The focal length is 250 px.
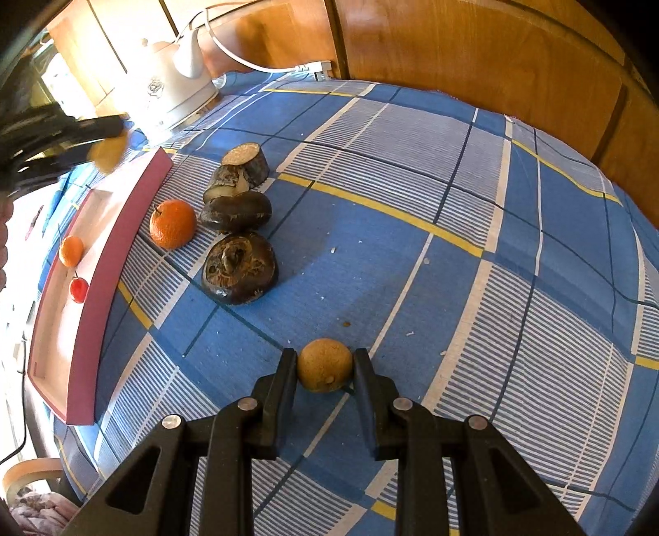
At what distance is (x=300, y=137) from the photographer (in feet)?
0.697

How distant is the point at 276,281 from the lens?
0.483 ft

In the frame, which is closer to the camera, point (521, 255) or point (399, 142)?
point (521, 255)

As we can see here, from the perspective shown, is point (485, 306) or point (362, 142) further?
point (362, 142)

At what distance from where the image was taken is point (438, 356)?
120mm

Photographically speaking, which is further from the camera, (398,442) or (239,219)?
(239,219)

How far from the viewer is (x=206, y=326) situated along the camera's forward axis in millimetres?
148

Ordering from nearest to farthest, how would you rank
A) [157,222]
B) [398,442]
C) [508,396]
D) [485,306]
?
1. [398,442]
2. [508,396]
3. [485,306]
4. [157,222]

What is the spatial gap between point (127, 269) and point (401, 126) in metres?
0.292

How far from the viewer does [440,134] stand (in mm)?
186

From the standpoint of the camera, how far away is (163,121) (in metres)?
0.267

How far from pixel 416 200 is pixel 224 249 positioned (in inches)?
5.07

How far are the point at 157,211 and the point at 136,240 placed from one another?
7.3 cm

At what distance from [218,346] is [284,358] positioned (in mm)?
59

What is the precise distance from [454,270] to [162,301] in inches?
7.92

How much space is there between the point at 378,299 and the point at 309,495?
115 millimetres

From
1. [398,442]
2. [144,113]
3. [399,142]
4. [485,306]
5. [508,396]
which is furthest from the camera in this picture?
[144,113]

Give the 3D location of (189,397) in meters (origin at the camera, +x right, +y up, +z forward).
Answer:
(-0.083, -0.067, 0.130)

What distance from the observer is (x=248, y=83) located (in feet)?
1.097

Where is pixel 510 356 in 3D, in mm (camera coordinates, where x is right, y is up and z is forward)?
(105, -38, 110)

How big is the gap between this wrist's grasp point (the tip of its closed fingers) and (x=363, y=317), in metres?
0.029

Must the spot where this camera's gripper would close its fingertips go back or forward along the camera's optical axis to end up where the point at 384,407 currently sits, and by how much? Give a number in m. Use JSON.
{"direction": "back", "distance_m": 0.050}

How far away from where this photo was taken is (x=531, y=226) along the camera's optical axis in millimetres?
136

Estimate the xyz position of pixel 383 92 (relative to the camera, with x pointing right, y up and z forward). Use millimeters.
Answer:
(71, 234, 232)

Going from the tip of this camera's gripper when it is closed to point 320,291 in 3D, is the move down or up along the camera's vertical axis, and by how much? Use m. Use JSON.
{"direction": "up", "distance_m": 0.035}

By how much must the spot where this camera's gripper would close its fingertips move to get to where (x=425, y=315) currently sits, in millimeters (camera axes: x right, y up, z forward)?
(54, 22, 1)

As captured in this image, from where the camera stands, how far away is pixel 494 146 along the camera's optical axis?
0.560 ft
